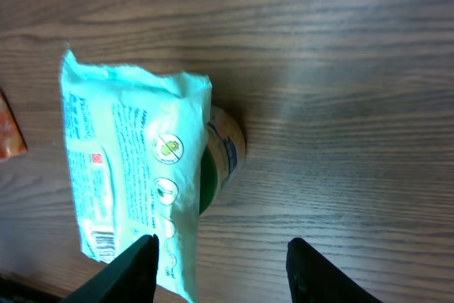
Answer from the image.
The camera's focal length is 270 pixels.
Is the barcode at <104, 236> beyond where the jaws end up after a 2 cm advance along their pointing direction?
Yep
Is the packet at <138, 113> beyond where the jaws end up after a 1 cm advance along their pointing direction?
Yep
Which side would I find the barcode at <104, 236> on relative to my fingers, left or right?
Left
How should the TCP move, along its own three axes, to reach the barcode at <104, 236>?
6.2 cm left / 2.8 cm down / 3.7 cm forward
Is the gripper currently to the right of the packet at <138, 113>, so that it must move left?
Yep
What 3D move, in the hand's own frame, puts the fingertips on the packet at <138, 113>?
3.5 cm left / 3.9 cm up / 3.3 cm forward
